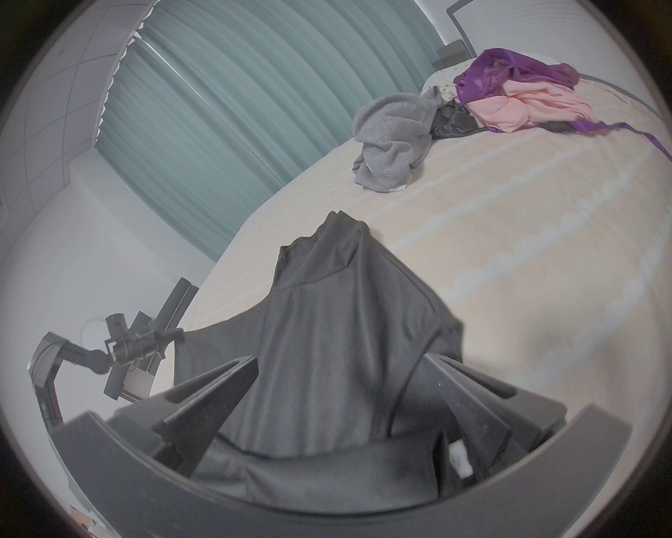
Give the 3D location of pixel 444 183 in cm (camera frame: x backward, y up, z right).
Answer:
(-20.0, 11.2, 14.2)

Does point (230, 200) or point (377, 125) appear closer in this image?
point (377, 125)

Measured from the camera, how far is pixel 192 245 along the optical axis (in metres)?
2.178

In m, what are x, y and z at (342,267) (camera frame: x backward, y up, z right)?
(-0.209, 0.002, 0.008)

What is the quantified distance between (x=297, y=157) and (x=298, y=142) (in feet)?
0.416

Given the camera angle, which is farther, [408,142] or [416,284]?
[408,142]

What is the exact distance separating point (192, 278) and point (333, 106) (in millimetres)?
2475

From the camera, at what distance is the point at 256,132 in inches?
46.68

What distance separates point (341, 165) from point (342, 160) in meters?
0.066

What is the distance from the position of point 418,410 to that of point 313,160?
63.20 inches

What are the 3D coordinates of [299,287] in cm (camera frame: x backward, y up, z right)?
(-23.1, -2.3, -4.7)

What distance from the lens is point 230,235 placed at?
2.033 meters

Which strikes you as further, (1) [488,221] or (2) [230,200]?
(2) [230,200]

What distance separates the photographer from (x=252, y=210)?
68.18 inches

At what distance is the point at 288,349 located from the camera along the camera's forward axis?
0.180 metres

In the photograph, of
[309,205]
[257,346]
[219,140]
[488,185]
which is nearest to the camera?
[488,185]

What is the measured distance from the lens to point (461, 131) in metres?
0.244

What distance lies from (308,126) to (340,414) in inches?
62.82

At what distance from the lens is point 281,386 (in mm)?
155

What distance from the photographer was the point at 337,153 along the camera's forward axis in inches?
31.46

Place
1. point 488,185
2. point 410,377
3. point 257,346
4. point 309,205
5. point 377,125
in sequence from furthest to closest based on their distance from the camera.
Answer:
point 309,205 > point 377,125 > point 257,346 > point 488,185 > point 410,377

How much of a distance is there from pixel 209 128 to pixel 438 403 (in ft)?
6.696

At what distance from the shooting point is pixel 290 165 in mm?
1382
